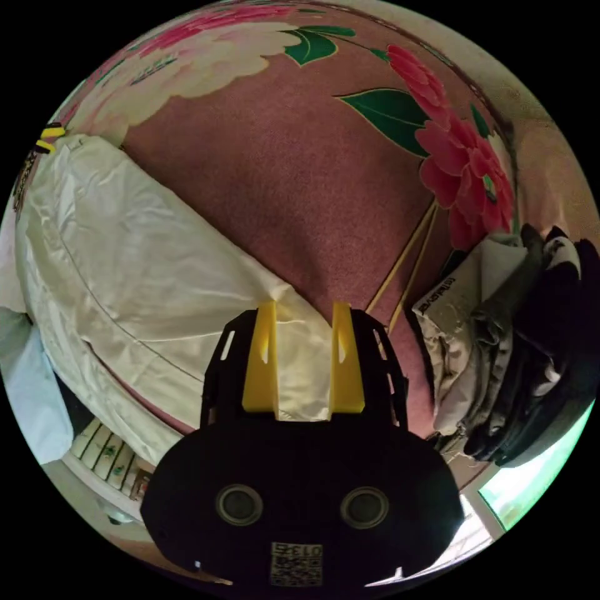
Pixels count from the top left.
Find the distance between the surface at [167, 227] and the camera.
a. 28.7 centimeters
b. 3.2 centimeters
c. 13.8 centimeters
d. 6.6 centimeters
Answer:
c. 13.8 centimeters
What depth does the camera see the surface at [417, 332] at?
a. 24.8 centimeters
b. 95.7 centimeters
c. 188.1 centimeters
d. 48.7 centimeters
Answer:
a. 24.8 centimeters
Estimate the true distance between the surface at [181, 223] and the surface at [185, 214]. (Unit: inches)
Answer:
0.4 inches
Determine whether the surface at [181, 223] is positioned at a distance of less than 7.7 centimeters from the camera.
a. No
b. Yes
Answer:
a. No
